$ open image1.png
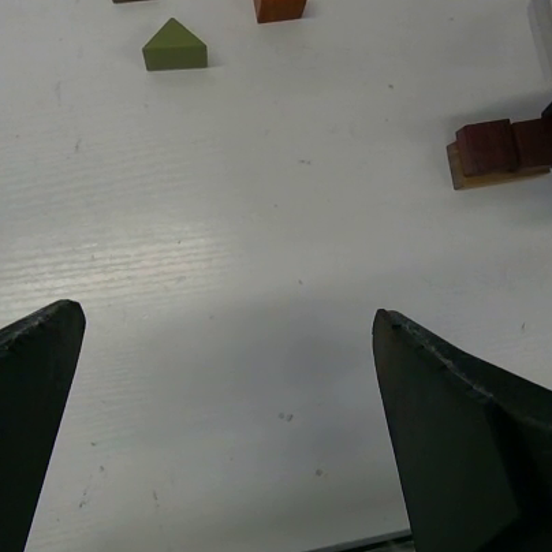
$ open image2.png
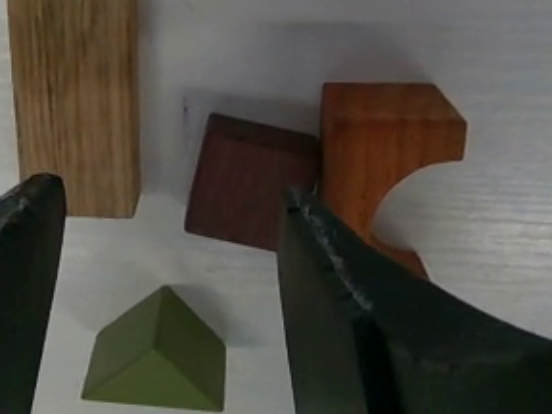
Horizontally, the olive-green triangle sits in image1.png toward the left.
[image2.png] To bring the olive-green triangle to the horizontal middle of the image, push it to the right.
